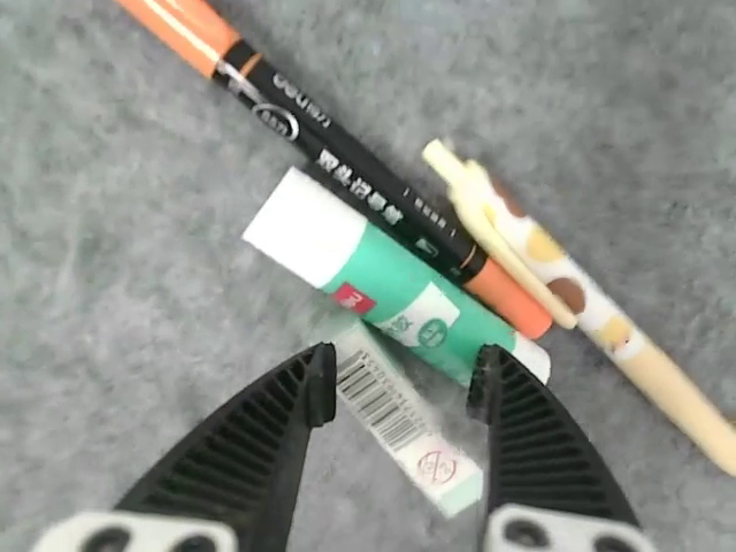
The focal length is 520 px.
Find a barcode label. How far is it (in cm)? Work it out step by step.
Position in the image: (397, 429)
Endpoints: (342, 361), (411, 442)
Size in the image = sqrt((411 - 342)^2 + (442 - 361)^2) = 106 px
True size ≈ 2.7 cm
Distance = focal length * true size / size in the image = 520 * 2.7 / 106 = 13.2 cm
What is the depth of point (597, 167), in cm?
13.9
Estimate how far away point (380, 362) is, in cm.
13.0
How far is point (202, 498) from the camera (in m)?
0.08
